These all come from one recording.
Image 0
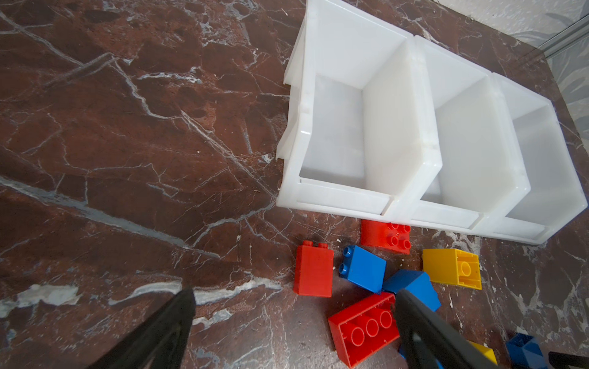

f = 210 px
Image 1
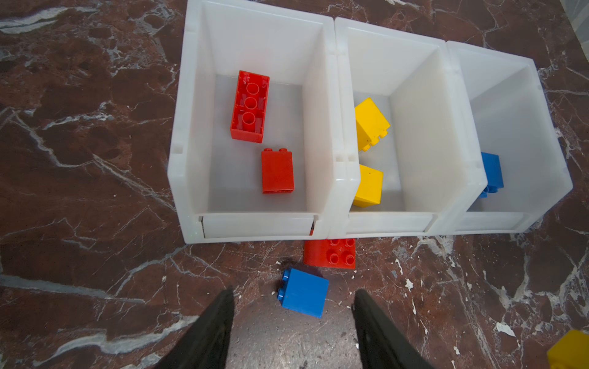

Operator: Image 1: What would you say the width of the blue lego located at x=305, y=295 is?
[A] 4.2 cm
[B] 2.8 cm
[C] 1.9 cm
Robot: A
